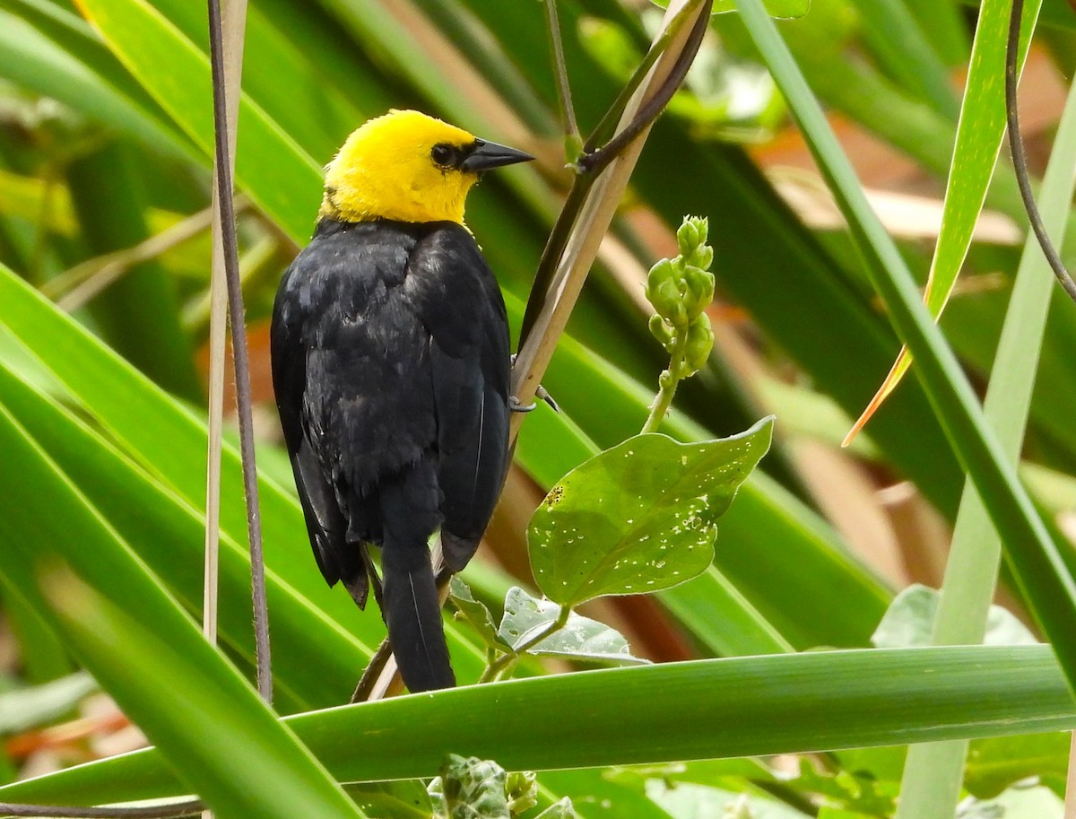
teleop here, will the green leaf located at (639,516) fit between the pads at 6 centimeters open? yes
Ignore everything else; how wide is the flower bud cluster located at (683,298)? ~1.9 centimeters
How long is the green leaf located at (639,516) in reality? ~7.7 centimeters
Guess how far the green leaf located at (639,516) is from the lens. ~52.6 centimeters
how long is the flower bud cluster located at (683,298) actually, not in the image ~4.8 centimeters
